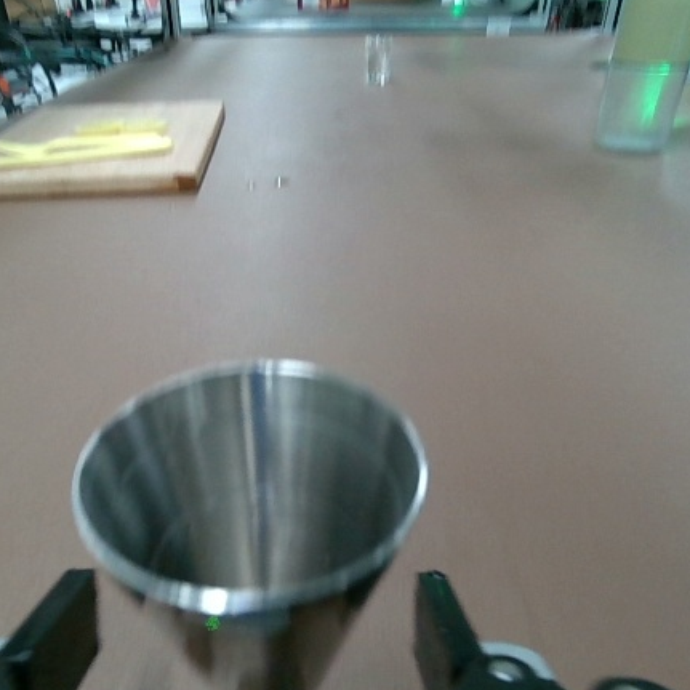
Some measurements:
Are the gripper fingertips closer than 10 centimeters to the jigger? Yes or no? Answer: Yes
